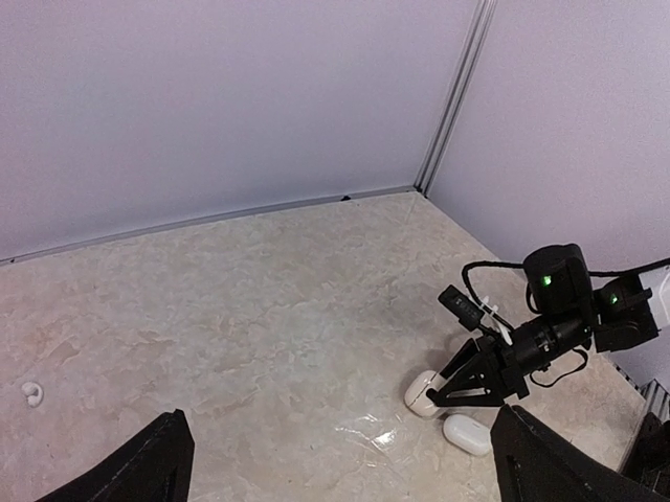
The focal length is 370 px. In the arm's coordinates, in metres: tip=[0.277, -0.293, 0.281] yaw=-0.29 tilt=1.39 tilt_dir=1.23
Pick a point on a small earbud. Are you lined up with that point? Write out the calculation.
Small earbud: pixel (31, 389)
Spot straight below the gripper: below the image
Error right in the image ≈ -0.282 m
Error up in the image ≈ 0.102 m
Image right, in the arm's axes = (cos(yaw), sin(yaw)) = (cos(-0.29), sin(-0.29)) = (0.958, -0.286)
Image up, in the arm's axes = (-sin(yaw), cos(yaw)) = (0.286, 0.958)
Move = error right × image right + error up × image up = -0.282 × (0.958, -0.286) + 0.102 × (0.286, 0.958) = (-0.241, 0.178) m
New position = tip + move = (0.277, -0.293) + (-0.241, 0.178) = (0.036, -0.115) m
Length of the move = √((-0.241)² + 0.178²) = 0.300 m
Lined up (within 0.02 m)? 0.300 ≥ 0.02, so no
